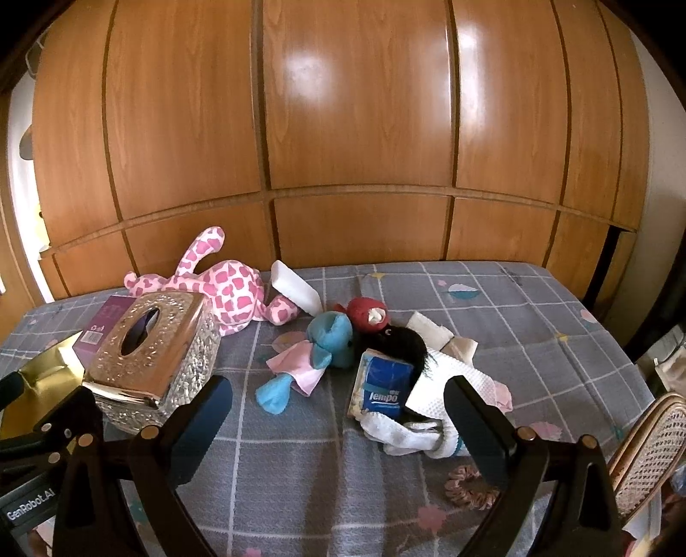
red-capped doll pixel:
(368, 315)
grey checked table (x, y):
(493, 308)
measured distance the surface at (209, 314) to the blue Tempo tissue pack at (381, 387):
0.22 meters.
greater camera distance (the surface at (177, 458), the surface at (196, 228)):
The surface at (196, 228).
pink spotted plush pixel:
(227, 291)
